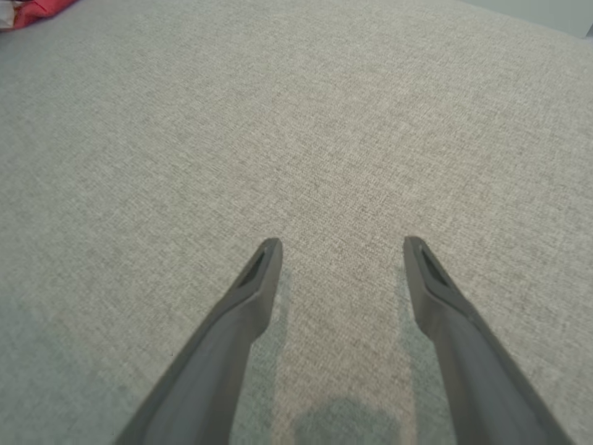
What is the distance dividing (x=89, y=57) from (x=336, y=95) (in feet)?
0.630

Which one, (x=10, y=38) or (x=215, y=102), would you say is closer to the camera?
(x=215, y=102)

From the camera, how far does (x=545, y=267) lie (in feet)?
0.353

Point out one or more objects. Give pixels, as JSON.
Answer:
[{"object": "garment", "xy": [41, 8]}]

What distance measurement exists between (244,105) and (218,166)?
0.045 meters

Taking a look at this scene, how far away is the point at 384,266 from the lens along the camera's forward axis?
11.9cm

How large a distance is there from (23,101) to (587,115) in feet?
1.162

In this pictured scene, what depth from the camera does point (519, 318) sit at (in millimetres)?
101

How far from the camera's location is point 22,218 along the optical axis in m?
0.167

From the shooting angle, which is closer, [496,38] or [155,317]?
[155,317]

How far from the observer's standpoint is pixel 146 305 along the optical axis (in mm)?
130

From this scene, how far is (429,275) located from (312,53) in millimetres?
174

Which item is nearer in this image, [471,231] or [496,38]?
[471,231]

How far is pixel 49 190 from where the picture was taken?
17.3 centimetres

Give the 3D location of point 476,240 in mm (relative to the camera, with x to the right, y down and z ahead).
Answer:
(74, 7, 118)

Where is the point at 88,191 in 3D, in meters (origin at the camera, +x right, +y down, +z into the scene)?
(-0.106, -0.016, 0.166)

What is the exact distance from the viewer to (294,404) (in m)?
0.102

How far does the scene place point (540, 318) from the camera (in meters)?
0.100
